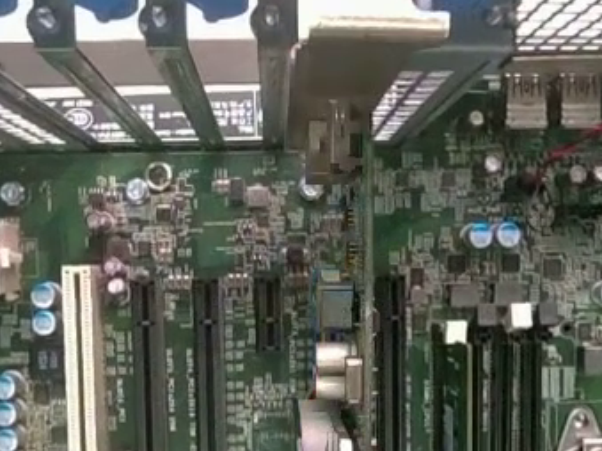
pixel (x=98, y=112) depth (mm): 191
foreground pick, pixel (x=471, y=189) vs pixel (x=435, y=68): pixel (x=435, y=68)
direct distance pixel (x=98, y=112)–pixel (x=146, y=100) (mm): 20
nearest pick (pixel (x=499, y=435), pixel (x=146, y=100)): pixel (x=146, y=100)
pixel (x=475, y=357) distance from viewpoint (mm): 235
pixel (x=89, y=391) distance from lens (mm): 222
